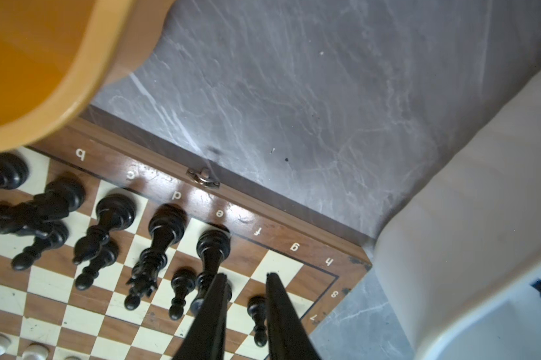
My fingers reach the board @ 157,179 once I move 4.6 centimeters to the left, 2.6 centimeters up and 3.9 centimeters forward.
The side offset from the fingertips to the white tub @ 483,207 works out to 10.8 centimeters to the right.
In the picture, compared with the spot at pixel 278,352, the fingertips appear higher.
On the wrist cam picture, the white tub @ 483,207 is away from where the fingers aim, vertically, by 2.5 centimeters up.
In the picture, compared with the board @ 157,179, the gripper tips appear lower.
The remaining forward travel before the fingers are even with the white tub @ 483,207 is 1.7 centimeters.
